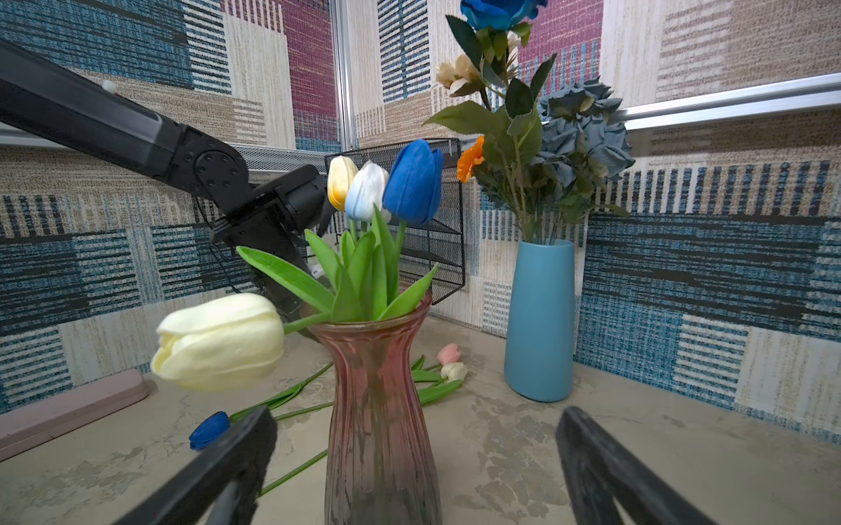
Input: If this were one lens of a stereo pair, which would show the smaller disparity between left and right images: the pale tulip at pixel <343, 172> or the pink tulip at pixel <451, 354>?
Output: the pink tulip
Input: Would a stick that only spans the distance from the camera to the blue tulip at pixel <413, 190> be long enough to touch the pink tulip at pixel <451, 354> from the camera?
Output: no
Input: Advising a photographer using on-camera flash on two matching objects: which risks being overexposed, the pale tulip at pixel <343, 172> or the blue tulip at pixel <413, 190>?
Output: the blue tulip
